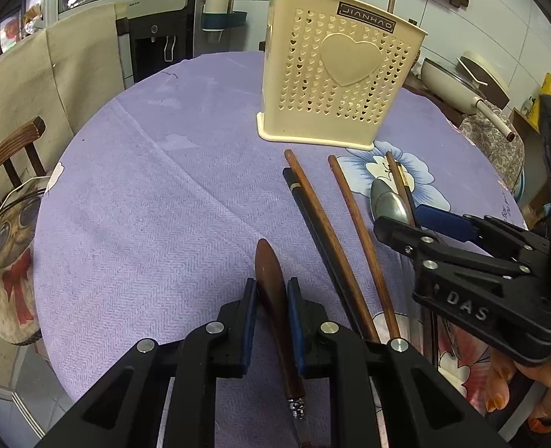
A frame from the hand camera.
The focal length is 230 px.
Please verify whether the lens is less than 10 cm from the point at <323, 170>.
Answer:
No.
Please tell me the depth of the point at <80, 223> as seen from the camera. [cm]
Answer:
13.4
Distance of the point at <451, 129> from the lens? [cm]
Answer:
36.5
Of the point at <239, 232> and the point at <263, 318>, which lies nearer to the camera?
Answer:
point at <263, 318>
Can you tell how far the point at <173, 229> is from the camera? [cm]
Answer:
14.5
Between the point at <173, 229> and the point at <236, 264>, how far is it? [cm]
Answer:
5.0
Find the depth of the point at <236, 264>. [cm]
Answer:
13.7
